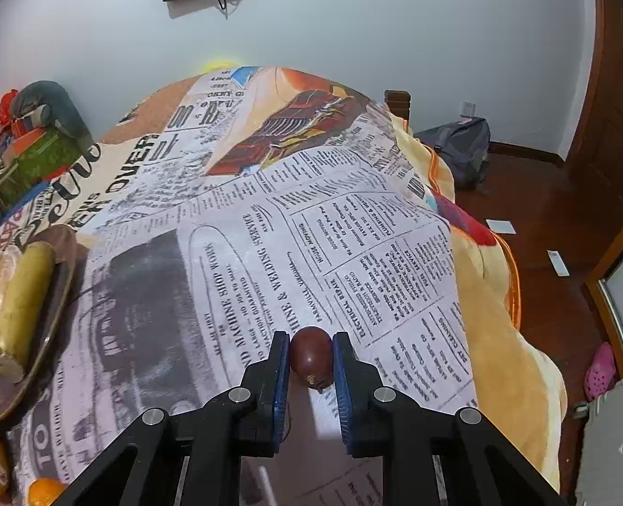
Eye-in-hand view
Prompt: Distance from the yellow blanket at x=498, y=336 to the dark red fruit at x=311, y=356 in cm?
Response: Roughly 11.6 centimetres in a straight line.

Prompt: Distance from the spot at x=230, y=341 to the spot at x=268, y=407 in cm?
Response: Roughly 6.5 centimetres in a straight line.

Prompt: Distance from the spot at x=108, y=184 to the spot at x=387, y=148 in cm?
Response: Roughly 37.6 centimetres in a straight line.

Prompt: Distance from the spot at x=66, y=233 to the spot at x=460, y=315 in cm?
Response: Roughly 30.0 centimetres in a straight line.

Prompt: Tell me which of the dark red fruit at x=311, y=356 and the spot at x=108, y=184 is more distant from the lens.
Response: I think the spot at x=108, y=184.

Prompt: Estimate depth: the yellow blanket at x=498, y=336. Use cm.
Response: It's roughly 13.7 centimetres from the lens.

Prompt: Would you say the spot at x=268, y=407 lies more than 9 centimetres from where the camera is?
Response: No.

Prompt: Estimate the camera's range to the spot at x=473, y=58. Use cm.
Response: The camera is 99.9 centimetres from the spot at x=473, y=58.

